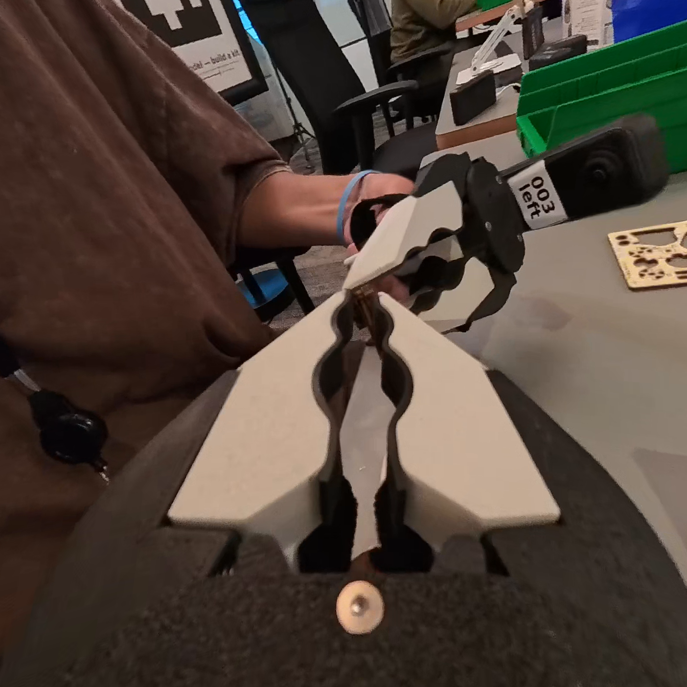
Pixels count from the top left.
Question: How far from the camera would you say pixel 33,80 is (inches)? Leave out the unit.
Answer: 9.6

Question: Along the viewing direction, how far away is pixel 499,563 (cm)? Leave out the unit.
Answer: 5.8

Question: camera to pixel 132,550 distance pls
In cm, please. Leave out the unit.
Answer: 6.3

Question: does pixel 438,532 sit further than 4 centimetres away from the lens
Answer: Yes.

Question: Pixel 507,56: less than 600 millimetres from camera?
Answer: No.

